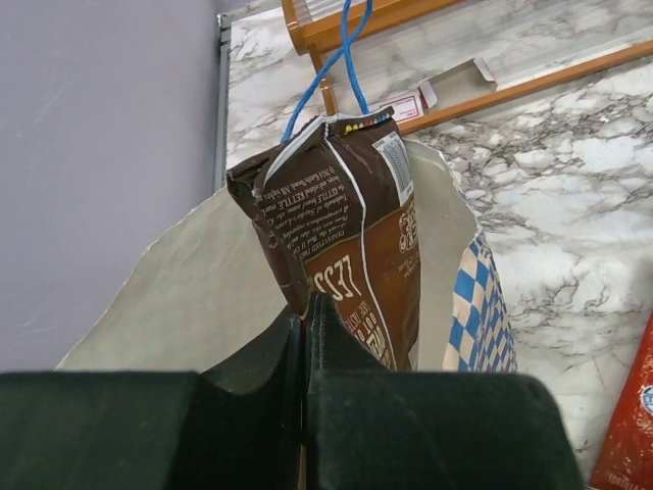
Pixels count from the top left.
Input: From this vantage point, how far off is point x=315, y=281? (in cm) Just the number.
Output: 15.5
Input: Who is nearer to the camera, point x=513, y=290 or point x=324, y=313?
Output: point x=324, y=313
Input: Depth-wise, which is further back, point x=544, y=284 or point x=455, y=53?
Output: point x=455, y=53
